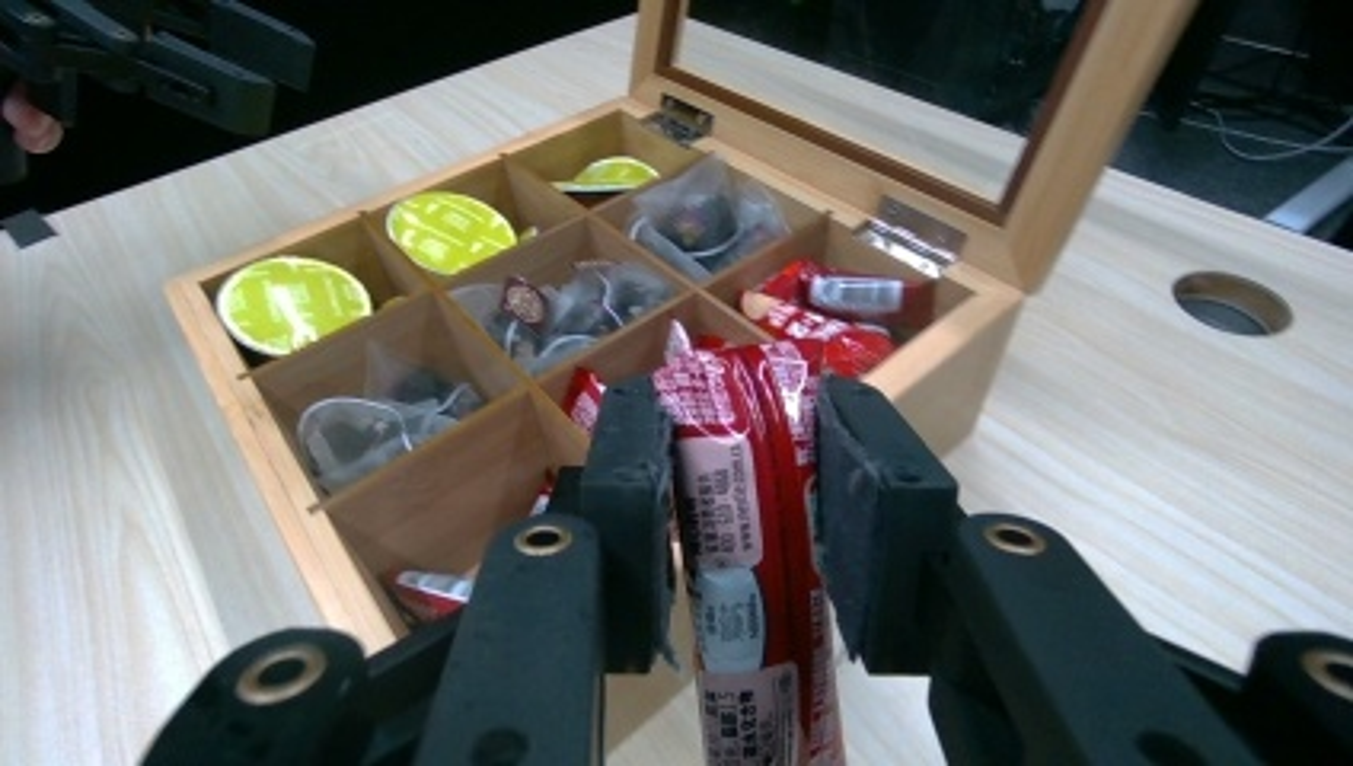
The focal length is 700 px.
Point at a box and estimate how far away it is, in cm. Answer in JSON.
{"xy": [725, 97], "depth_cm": 31.8}
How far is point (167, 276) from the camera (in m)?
0.402
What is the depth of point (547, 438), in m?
0.228
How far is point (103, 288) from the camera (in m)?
0.396
